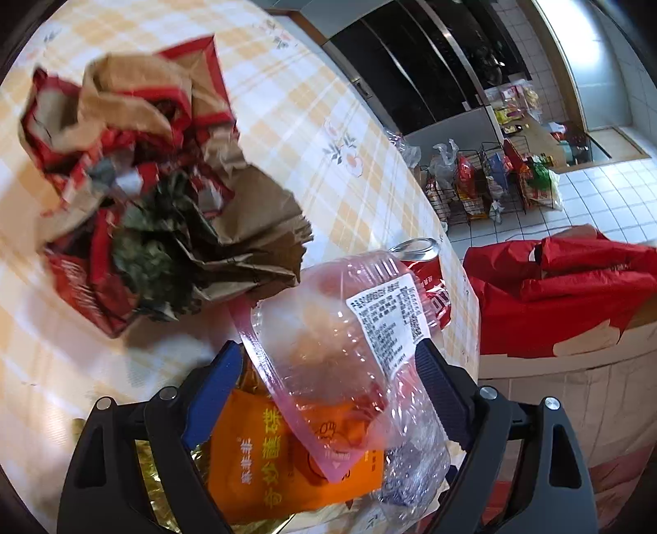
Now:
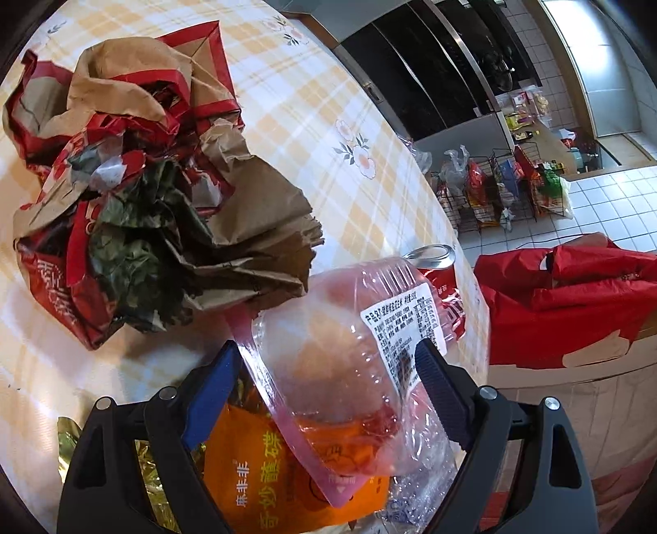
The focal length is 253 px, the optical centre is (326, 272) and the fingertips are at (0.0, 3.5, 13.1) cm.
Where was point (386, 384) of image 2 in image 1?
[371, 363]
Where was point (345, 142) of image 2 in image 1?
[333, 143]
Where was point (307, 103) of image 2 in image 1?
[297, 106]
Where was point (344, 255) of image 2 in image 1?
[333, 249]
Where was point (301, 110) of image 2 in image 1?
[291, 114]
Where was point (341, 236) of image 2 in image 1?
[330, 232]
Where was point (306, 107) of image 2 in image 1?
[296, 111]
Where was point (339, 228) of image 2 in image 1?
[328, 225]
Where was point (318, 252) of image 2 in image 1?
[308, 247]
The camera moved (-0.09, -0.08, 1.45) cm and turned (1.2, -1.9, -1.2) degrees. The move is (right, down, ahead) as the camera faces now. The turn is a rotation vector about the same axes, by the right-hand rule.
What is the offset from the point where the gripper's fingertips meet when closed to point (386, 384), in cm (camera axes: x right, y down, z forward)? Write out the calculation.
Match in image 1: (371, 363)
Lens distortion: too large to triangulate
Estimated depth ≈ 11.5 cm
Right of the camera ≈ 3.0 cm
Down from the camera ≈ 5.6 cm
From the fingertips = (right, down, depth) - fingertips = (3.0, 5.6, 11.5) - (0.0, 3.5, 13.1) = (3.0, 2.1, -1.6) cm
Between the fingers? maybe
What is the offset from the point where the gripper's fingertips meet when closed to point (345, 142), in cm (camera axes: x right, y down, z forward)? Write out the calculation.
Match in image 1: (333, 143)
Lens distortion: too large to triangulate
Estimated depth ≈ 22.3 cm
Right of the camera ≈ 1.8 cm
Down from the camera ≈ -12.7 cm
From the fingertips = (right, down, depth) - fingertips = (1.8, -12.7, 22.3) - (0.0, 3.5, 13.1) = (1.8, -16.2, 9.2) cm
Between the fingers? no
